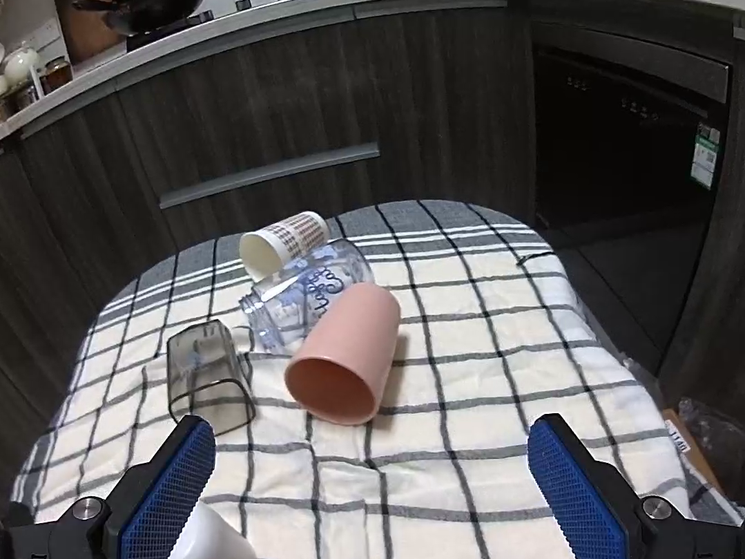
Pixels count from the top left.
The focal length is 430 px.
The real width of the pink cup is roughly 0.07 m.
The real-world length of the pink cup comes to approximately 0.12 m.
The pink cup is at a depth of 0.29 m.
